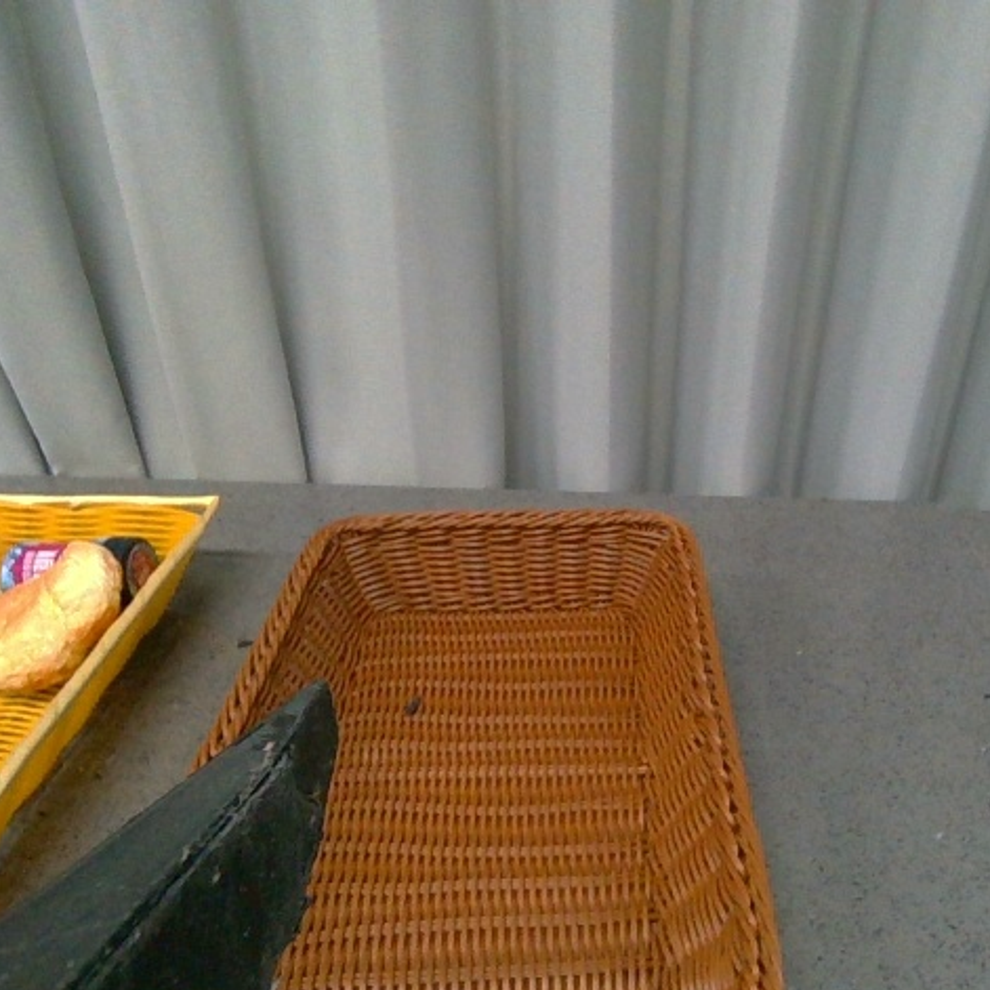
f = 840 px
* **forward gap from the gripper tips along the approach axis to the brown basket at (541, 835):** 19 cm
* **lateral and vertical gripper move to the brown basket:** left: 4 cm, down: 26 cm
